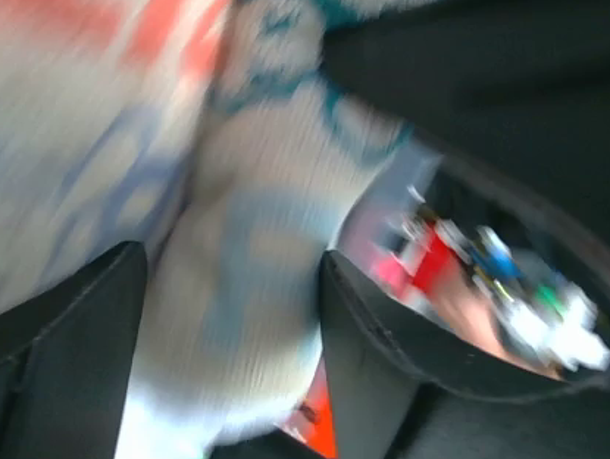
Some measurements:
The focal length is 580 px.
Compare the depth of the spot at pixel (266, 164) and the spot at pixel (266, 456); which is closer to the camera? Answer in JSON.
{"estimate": "spot at pixel (266, 164)"}

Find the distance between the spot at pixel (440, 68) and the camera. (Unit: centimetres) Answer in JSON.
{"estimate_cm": 13.3}

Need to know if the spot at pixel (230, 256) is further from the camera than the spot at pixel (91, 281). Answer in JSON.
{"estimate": true}

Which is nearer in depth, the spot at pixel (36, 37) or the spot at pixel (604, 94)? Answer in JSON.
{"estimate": "spot at pixel (36, 37)"}

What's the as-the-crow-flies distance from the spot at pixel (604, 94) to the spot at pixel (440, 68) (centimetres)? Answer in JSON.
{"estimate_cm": 3.4}

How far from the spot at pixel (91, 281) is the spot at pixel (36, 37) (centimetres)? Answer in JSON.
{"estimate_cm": 4.8}

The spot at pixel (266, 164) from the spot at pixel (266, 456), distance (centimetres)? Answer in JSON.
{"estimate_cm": 29.6}

